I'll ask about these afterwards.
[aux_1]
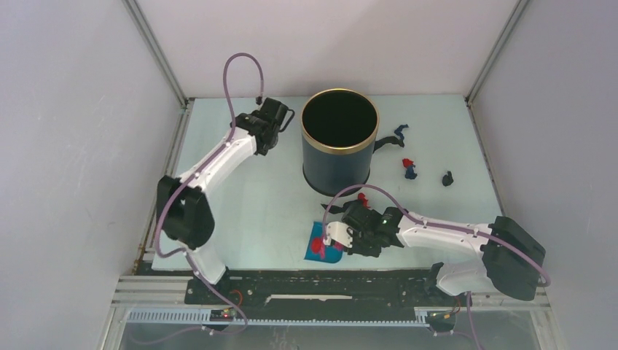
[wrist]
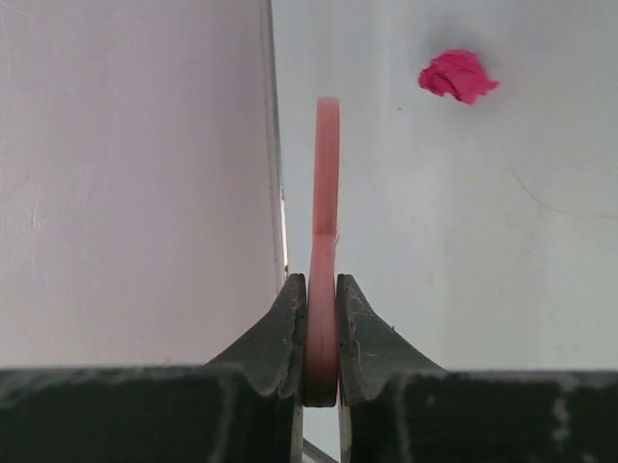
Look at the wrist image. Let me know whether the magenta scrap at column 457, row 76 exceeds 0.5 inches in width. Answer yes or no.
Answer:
yes
